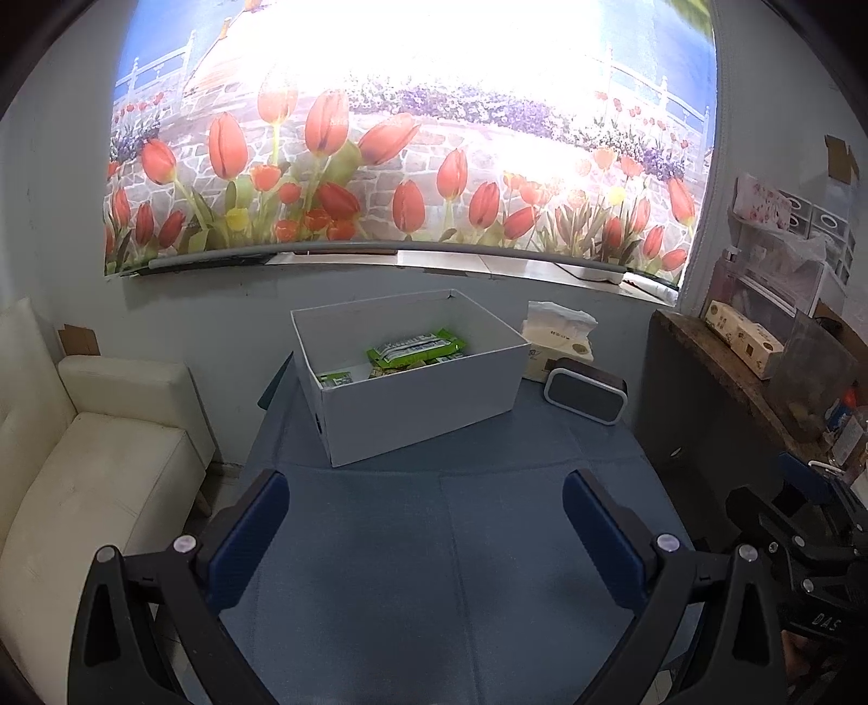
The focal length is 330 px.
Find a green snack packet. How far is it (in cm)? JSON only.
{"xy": [393, 356], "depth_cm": 51.7}
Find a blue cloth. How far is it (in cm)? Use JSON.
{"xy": [432, 571], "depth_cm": 28.9}
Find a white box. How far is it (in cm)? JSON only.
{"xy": [369, 417], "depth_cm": 36.5}
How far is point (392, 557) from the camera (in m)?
0.298
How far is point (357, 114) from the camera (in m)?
0.438
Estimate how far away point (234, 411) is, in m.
0.826
